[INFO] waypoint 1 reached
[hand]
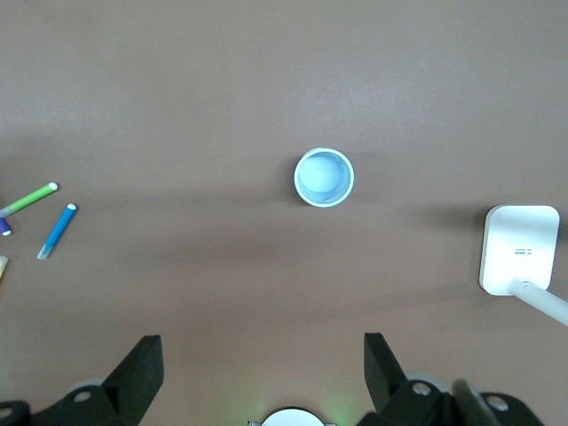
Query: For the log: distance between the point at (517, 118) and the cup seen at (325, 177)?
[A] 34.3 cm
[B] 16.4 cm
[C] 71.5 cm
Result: [A] 34.3 cm
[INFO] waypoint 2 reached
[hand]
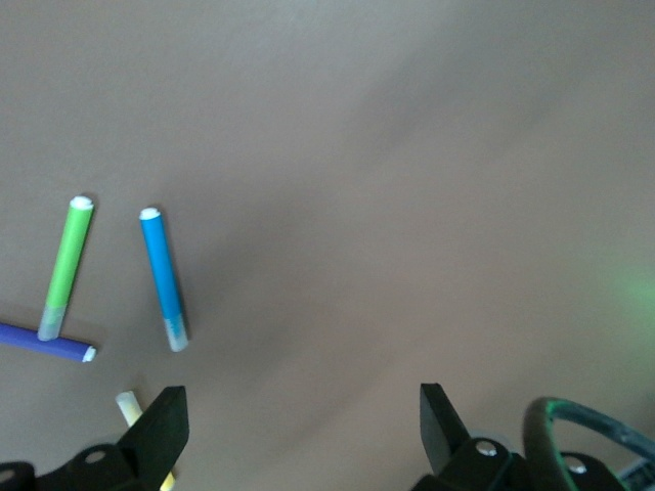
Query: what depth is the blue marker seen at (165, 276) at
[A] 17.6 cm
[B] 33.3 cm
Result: [B] 33.3 cm
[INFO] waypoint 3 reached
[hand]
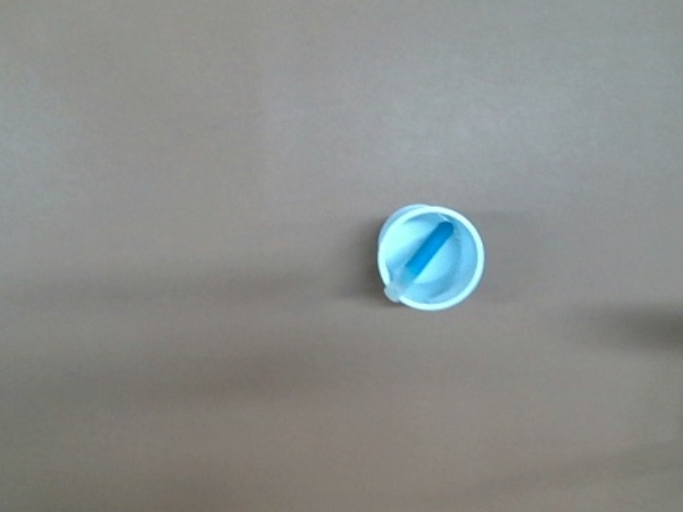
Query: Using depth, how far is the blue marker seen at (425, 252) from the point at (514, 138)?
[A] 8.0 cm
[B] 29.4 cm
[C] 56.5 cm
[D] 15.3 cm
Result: [D] 15.3 cm
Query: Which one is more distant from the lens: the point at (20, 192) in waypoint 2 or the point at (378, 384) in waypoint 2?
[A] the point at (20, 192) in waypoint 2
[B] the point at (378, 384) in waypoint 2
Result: [B] the point at (378, 384) in waypoint 2
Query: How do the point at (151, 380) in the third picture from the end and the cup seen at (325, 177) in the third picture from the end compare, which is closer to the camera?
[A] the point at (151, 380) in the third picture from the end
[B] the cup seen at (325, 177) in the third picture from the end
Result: [A] the point at (151, 380) in the third picture from the end
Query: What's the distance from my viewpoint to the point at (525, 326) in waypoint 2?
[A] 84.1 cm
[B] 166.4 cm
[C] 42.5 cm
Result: [C] 42.5 cm
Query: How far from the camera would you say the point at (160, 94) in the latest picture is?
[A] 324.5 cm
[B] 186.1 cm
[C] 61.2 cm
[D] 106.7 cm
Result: [C] 61.2 cm
